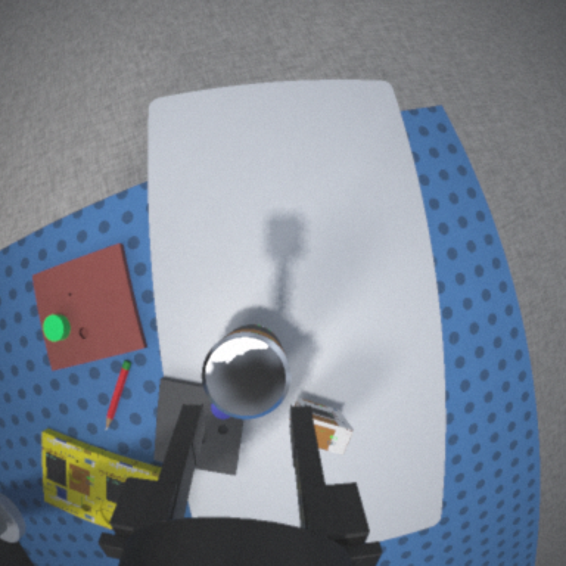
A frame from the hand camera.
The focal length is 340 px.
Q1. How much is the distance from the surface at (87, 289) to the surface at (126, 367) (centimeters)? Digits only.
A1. 10.0

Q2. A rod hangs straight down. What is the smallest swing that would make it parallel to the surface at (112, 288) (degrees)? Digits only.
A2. 90

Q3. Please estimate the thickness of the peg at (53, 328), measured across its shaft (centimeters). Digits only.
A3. 3.1

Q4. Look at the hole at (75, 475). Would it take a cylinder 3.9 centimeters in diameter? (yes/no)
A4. No.

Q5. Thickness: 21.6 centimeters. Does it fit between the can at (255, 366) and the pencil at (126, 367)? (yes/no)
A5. No.

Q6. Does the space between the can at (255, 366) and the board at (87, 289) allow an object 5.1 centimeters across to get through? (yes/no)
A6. Yes.

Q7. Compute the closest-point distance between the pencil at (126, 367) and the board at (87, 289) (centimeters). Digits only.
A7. 0.7

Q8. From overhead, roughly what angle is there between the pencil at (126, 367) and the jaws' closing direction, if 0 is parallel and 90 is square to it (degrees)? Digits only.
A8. 68

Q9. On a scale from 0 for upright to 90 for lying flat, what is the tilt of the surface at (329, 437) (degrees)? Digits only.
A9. 90

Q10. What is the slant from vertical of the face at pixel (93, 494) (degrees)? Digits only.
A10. 89

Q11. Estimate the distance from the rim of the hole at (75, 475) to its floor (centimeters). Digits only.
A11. 0.5

